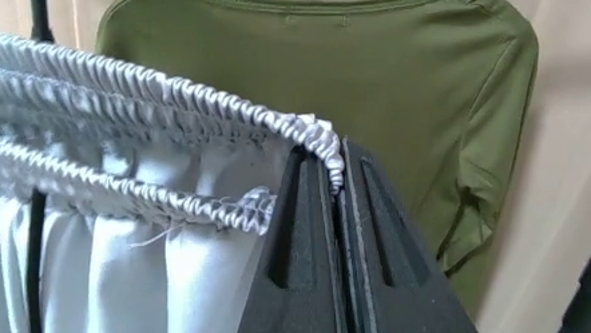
Prompt: Next: the surface at (x=572, y=191) or the surface at (x=71, y=26), which is closer to the camera?
Response: The surface at (x=572, y=191).

Prompt: I want to know how far the surface at (x=548, y=56) is from the camera. Measure in centimeters.
Response: 48.0 cm.

Prompt: Length of the straight line joining the surface at (x=576, y=39) and the surface at (x=71, y=26) in centimeters?
Response: 73.8 cm.

Prompt: Can you estimate how far the surface at (x=548, y=56) is from the surface at (x=572, y=191) in centimeters?
Response: 16.7 cm.

Prompt: The surface at (x=576, y=39) and the surface at (x=520, y=262): which is further from the camera?
Response: The surface at (x=520, y=262).

